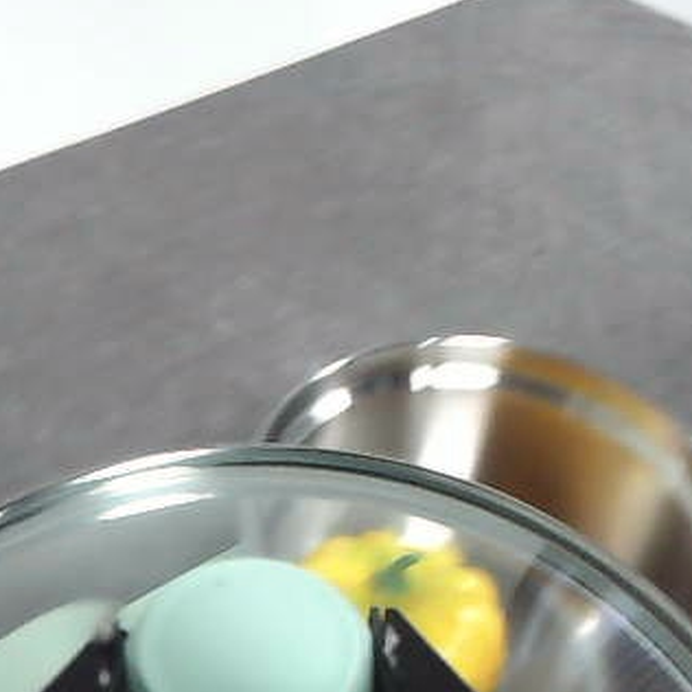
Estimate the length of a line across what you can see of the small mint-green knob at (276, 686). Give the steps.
Real size ≈ 2.5 cm
Opposite edges: (132, 686), (371, 686)
Size in the image = 371 − 132 = 239 px
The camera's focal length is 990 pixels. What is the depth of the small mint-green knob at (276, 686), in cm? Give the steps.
Distance = focal length × real size ÷ size in the image = 990 × 2.5 ÷ 239 = 10.4 cm
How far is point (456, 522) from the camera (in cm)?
18.3
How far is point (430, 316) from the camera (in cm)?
59.5
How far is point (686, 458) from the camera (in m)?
0.331
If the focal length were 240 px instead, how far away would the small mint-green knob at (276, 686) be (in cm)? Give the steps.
Distance = focal length × real size ÷ size in the image = 240 × 2.5 ÷ 239 = 2.5 cm
